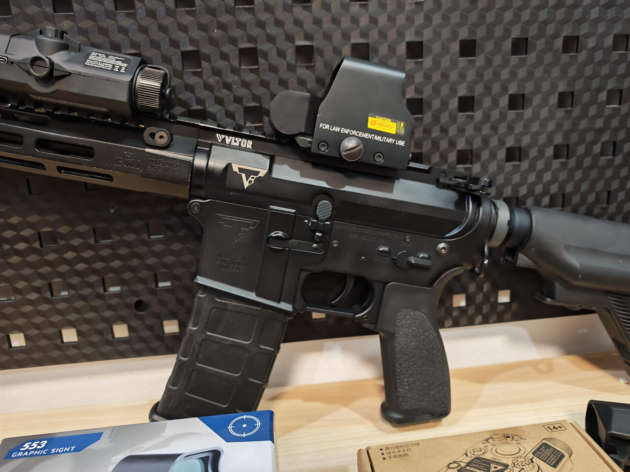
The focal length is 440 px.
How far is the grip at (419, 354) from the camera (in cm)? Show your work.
Endpoints: (417, 285), (404, 423)
Physical span: about 10.4 cm
Apparent span = sqrt((417 - 404)^2 + (423 - 285)^2) = 139 px
Depth = focal length * physical span / apparent span = 440 * 10.4 / 139 = 32.9 cm
